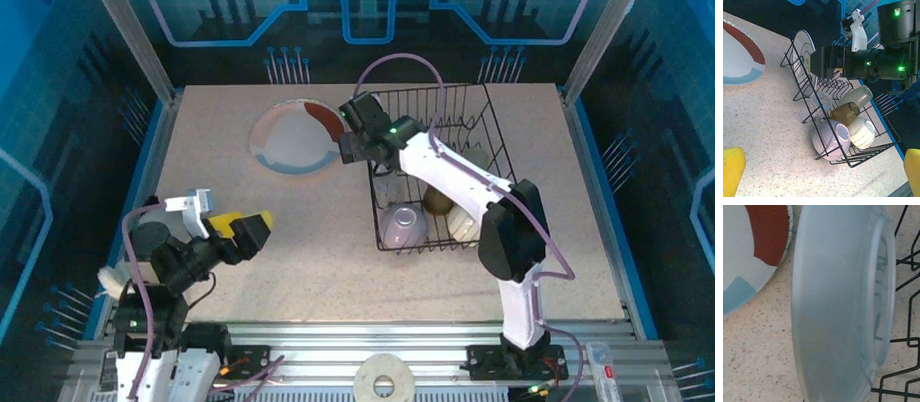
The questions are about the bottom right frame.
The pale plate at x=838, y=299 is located 4.2 cm from the end effector's fingertips.
